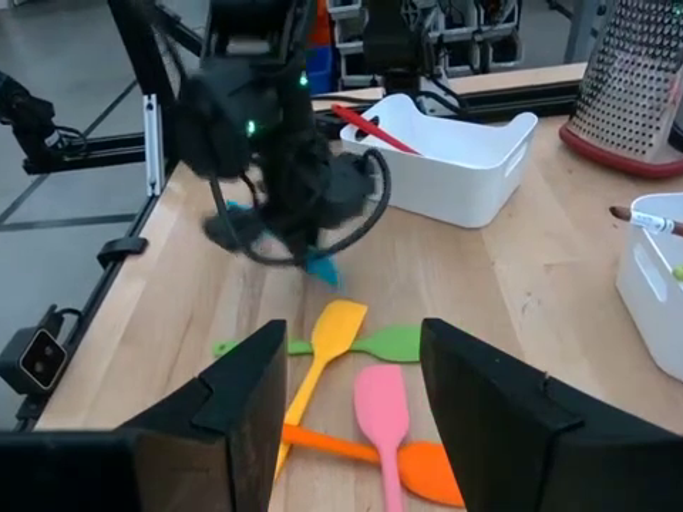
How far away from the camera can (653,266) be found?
36.5 centimetres

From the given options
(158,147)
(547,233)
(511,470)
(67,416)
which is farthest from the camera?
(158,147)

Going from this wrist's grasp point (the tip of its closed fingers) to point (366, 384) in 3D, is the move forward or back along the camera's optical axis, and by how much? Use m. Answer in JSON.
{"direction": "forward", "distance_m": 0.255}

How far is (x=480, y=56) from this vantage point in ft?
7.39

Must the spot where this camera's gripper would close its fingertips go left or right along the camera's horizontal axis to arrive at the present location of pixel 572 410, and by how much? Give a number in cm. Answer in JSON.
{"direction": "right", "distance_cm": 2.9}

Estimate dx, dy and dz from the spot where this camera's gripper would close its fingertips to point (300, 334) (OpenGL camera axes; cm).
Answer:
(-4.2, -5.5, -32.5)

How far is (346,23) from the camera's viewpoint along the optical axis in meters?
2.29

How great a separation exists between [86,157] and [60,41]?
197.47 inches

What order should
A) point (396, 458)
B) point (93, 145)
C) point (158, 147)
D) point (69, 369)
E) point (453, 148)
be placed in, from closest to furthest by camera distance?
point (396, 458), point (69, 369), point (453, 148), point (158, 147), point (93, 145)

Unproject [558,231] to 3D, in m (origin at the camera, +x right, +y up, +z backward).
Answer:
(0.230, 0.026, -0.508)

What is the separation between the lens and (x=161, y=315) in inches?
18.64

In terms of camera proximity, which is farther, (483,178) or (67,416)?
(483,178)

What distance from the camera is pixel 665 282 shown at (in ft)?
1.15

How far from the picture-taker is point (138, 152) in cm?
74.2

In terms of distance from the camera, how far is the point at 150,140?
0.67 metres

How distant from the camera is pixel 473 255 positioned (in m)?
0.49

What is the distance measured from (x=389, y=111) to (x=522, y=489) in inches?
23.45

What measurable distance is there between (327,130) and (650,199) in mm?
439

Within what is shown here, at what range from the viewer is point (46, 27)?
5.01 m

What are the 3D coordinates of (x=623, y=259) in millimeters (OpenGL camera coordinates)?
(244, -3, -416)

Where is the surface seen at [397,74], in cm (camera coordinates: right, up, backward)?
(7.7, 25.4, -65.4)

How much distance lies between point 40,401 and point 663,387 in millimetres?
521

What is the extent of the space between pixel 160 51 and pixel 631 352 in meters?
0.67

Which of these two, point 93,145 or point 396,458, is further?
point 93,145

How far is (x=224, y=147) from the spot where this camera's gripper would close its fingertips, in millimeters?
253

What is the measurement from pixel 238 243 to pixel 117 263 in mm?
246

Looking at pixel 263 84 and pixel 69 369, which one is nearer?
pixel 263 84
